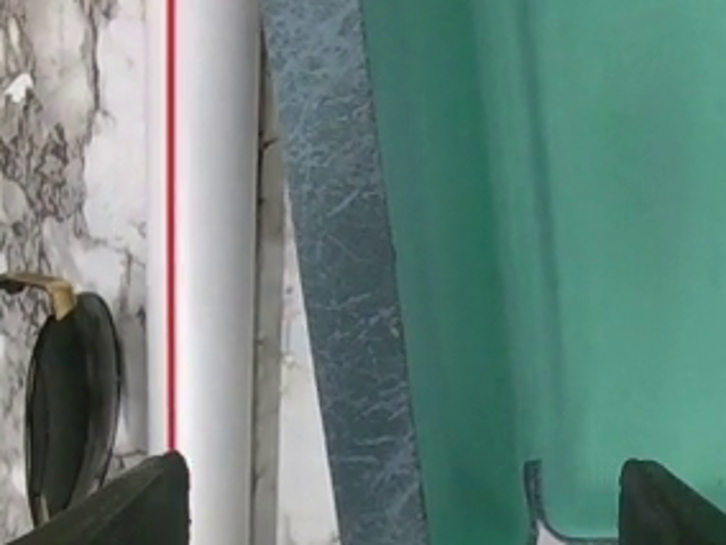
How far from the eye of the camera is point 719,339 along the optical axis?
0.690 ft

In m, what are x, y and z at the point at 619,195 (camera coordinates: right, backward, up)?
(0.055, -0.214, 0.016)

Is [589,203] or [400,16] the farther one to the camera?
[589,203]

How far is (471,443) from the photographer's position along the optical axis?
185 millimetres

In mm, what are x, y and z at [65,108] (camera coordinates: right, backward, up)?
(-76, -269, 42)

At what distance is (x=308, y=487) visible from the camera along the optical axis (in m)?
0.261

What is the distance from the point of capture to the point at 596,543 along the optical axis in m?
0.222

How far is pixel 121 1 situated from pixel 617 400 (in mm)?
154

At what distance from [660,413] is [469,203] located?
0.219ft

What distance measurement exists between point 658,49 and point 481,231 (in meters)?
0.053

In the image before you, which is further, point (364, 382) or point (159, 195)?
point (159, 195)

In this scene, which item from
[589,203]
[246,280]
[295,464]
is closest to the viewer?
[589,203]

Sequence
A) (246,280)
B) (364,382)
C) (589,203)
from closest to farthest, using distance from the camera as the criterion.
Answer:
(364,382) → (589,203) → (246,280)

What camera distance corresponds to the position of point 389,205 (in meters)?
0.151

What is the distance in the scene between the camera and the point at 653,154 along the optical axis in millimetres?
211

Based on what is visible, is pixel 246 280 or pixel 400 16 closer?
pixel 400 16

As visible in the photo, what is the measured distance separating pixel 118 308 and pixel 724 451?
160 millimetres

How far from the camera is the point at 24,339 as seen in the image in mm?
288

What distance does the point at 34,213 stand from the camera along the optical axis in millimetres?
279

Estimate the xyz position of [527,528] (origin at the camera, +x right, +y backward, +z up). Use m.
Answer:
(0.037, -0.216, -0.057)

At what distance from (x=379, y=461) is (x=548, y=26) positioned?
0.105 metres

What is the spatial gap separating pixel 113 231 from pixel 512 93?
0.117 m

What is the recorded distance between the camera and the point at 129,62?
25.9 centimetres
